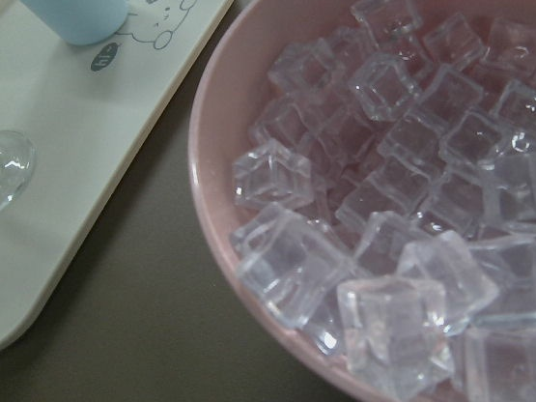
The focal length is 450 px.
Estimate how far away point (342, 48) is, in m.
0.219
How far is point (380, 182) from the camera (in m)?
0.226
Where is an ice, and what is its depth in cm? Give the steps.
Pixel: (391, 314)
Opposite edges: (346, 344), (442, 332)
Size in pixels = √((442 - 346)² + (344 - 332)²) = 97 px
Actual size ≈ 2.8 cm
Distance from the camera = focal length × actual size / size in pixels = 450 × 2.8 / 97 = 13.0 cm
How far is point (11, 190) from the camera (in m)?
0.283
